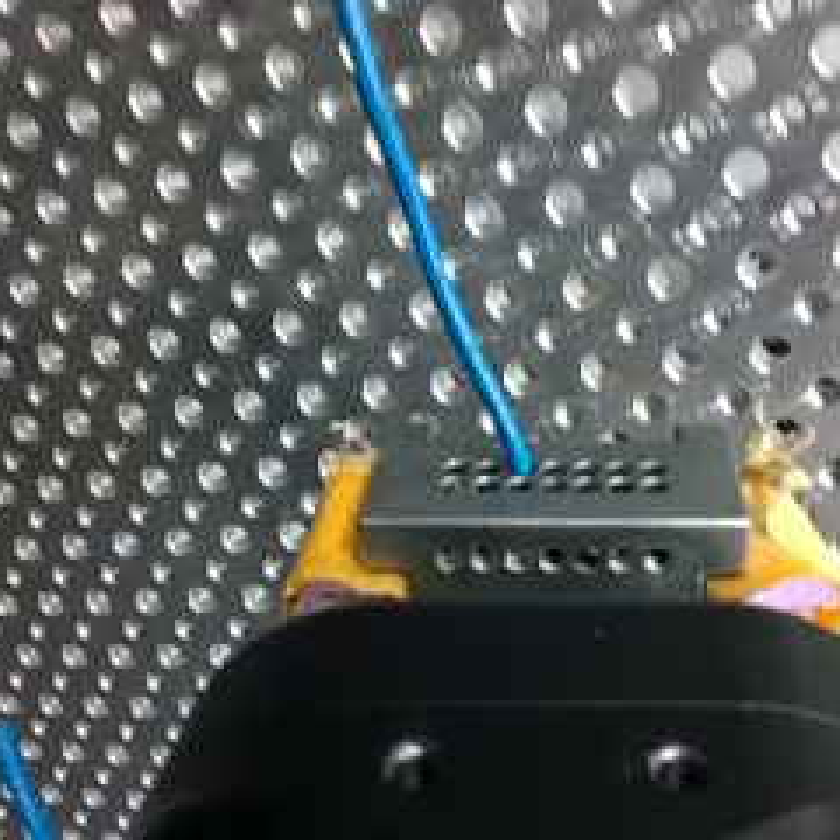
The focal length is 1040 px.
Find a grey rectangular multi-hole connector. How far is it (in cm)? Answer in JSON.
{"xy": [621, 526], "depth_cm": 11.2}
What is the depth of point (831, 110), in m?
0.208
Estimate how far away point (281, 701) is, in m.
0.079
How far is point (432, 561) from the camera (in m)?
0.116
